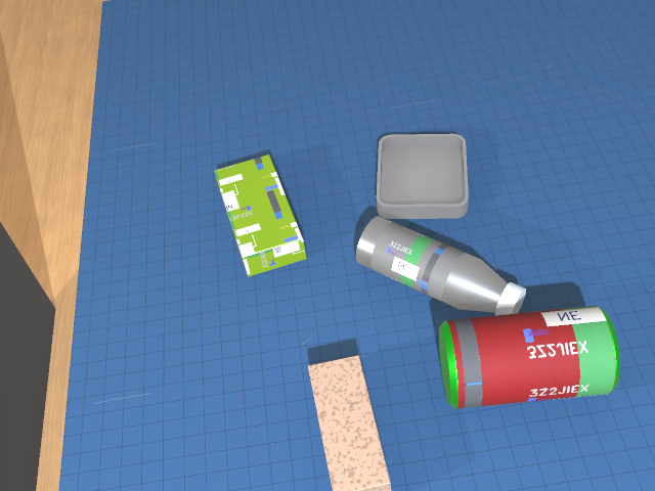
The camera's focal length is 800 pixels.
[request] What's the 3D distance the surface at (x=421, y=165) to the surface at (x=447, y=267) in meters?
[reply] 0.161
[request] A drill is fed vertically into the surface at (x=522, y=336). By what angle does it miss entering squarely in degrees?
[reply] 2
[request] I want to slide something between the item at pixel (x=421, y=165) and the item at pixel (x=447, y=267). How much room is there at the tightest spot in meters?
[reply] 0.025
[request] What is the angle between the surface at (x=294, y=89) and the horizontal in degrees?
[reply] 0
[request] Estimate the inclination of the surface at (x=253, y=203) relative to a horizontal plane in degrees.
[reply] 0
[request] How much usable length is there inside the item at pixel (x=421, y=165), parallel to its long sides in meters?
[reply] 0.088
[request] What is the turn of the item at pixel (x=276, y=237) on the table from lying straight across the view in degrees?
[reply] 72
